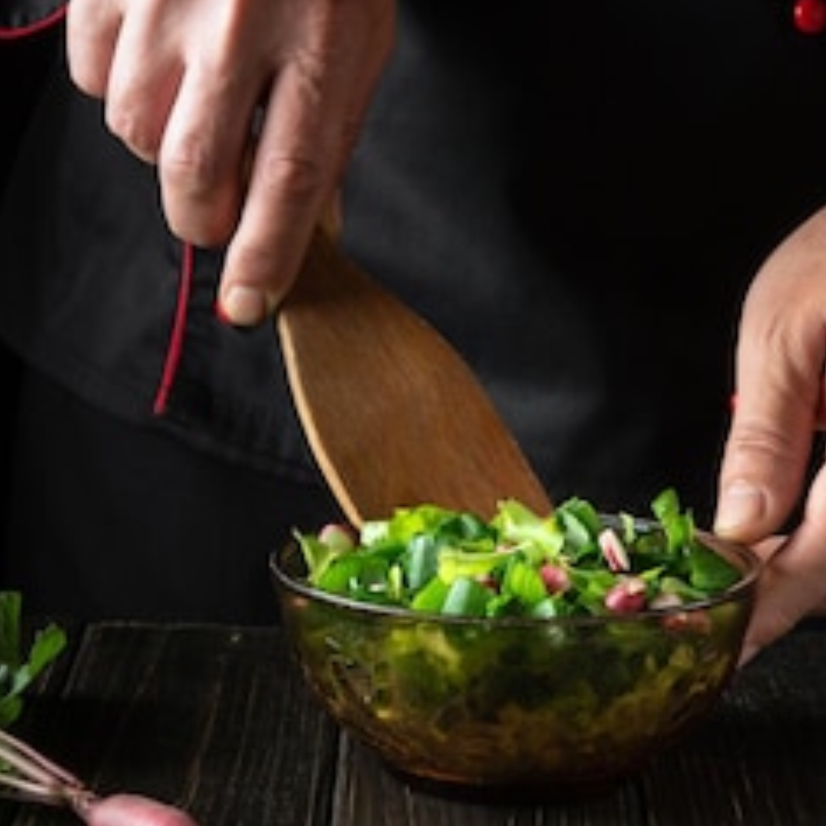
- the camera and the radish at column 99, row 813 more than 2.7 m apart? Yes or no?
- no
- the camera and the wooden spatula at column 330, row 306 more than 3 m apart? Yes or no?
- no
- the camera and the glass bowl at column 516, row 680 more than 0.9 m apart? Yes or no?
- yes
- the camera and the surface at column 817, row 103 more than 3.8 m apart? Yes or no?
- no
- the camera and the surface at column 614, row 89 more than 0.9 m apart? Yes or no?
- yes
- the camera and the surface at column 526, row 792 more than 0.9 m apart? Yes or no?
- yes
